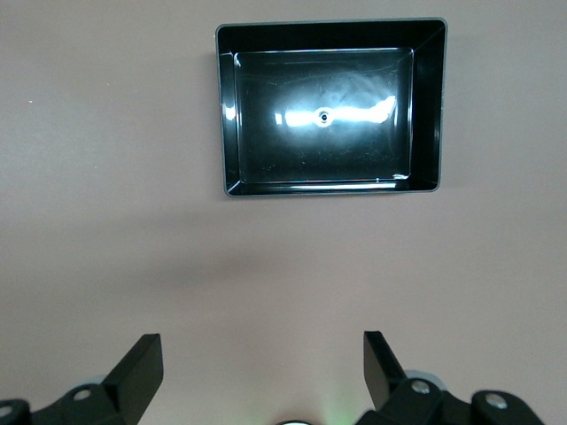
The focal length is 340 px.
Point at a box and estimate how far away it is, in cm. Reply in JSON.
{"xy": [427, 106], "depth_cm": 53.8}
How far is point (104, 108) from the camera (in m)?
0.584
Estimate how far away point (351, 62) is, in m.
0.569
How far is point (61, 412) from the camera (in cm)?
9.7
